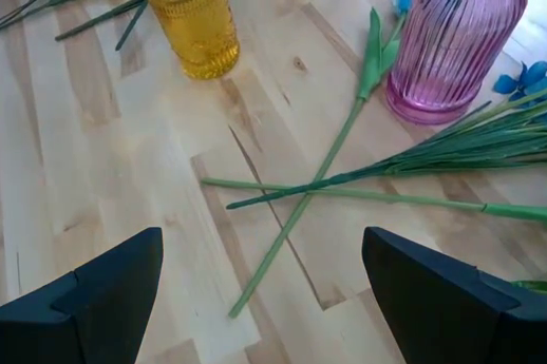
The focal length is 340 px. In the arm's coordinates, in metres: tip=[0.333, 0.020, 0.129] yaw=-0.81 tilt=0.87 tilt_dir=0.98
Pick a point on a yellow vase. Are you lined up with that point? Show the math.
Yellow vase: pixel (196, 22)
Where the gripper would land if lowered vertically: (304, 308)
Offset right in the picture: about -0.063 m
Offset up in the picture: about 0.209 m
Picture right, in the arm's axes = (cos(yaw), sin(yaw)) = (cos(-0.81), sin(-0.81)) = (0.689, -0.724)
Picture up, in the arm's axes = (-sin(yaw), cos(yaw)) = (0.724, 0.689)
Move = offset right * picture right + offset up * picture up = -0.063 * (0.689, -0.724) + 0.209 * (0.724, 0.689) = (0.108, 0.190) m
Target = tip + move = (0.333, 0.020) + (0.108, 0.190) = (0.441, 0.210) m
Length of the move = sqrt(0.108^2 + 0.190^2) = 0.219 m
Lined up (within 0.02 m)? 0.219 >= 0.02, so no
